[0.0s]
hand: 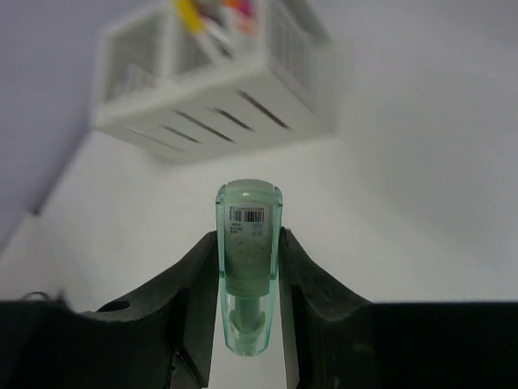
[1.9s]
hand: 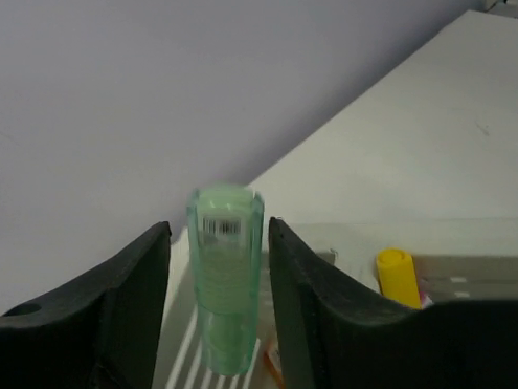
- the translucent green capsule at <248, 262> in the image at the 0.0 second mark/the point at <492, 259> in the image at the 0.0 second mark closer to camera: the translucent green capsule at <248, 262> in the image at the 0.0 second mark
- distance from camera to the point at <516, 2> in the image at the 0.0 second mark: 27.0 cm
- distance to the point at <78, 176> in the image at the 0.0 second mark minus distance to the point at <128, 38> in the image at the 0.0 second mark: 19.0 cm
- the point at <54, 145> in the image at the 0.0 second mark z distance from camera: 55.0 cm
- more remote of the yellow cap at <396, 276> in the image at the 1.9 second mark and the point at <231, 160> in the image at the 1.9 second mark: the point at <231, 160> in the image at the 1.9 second mark
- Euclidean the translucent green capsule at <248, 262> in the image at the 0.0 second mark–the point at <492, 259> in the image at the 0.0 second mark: 20.1 cm
